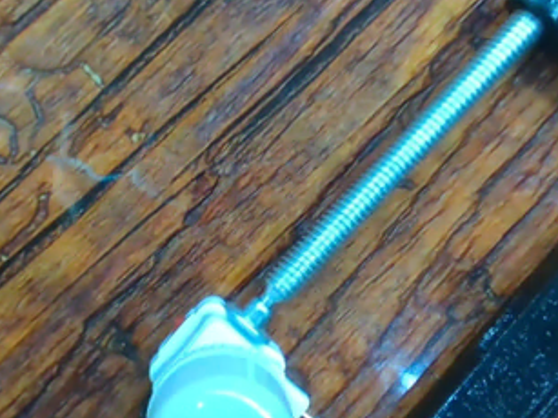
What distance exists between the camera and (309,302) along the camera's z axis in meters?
0.361

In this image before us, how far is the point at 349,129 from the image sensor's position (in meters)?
0.360

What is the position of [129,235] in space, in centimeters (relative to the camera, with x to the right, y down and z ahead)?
(-6.4, 1.1, 35.3)

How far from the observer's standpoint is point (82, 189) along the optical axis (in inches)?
13.78

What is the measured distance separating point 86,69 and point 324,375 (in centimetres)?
16.8

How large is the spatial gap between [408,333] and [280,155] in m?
0.097

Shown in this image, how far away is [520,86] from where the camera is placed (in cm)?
36.5

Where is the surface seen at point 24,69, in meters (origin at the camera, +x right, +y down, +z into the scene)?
(-0.108, -0.059, 0.345)

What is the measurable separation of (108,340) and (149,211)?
0.059 meters

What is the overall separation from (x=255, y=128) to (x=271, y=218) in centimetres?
4.0

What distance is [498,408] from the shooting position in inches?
14.01

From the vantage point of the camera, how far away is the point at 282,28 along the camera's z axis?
0.355 metres

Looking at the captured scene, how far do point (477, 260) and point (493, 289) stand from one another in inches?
0.59

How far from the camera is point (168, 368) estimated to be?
304 millimetres

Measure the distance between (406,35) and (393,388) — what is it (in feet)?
0.509

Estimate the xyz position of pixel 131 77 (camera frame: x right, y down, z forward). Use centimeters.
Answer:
(-6.3, -5.6, 35.0)

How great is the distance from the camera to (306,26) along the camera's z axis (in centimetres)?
35.6

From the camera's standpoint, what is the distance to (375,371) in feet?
1.197
